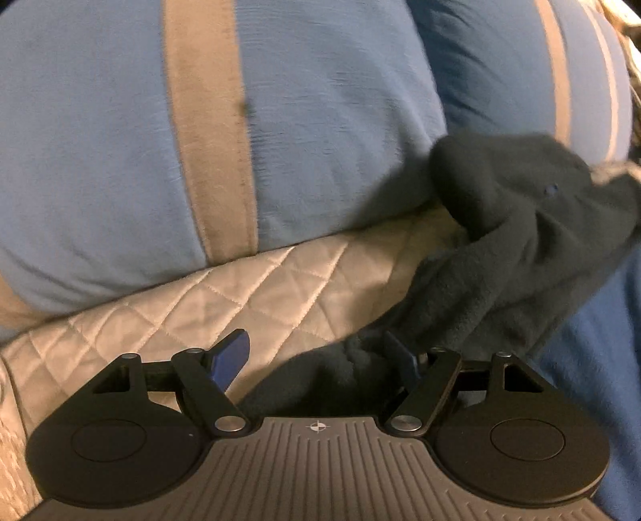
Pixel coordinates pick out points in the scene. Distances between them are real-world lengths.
Pixel (277, 330) and pixel (444, 491) sit about 14 cm from each other.
The real-world distance between pixel (202, 373) and pixel (513, 469) is approximately 9 cm.
The distance from the camera to pixel (444, 491) is 4 cm.
Relative to the camera, pixel (408, 148) sits at a depth of 22 cm.
The distance between the lens and pixel (513, 469) is 4 cm.
Measured from the camera, the farther of pixel (202, 373) and pixel (277, 330) is pixel (277, 330).
The picture puts pixel (360, 31) at a depth of 17 cm.
Pixel (118, 382) has a depth from the camera of 7 cm.
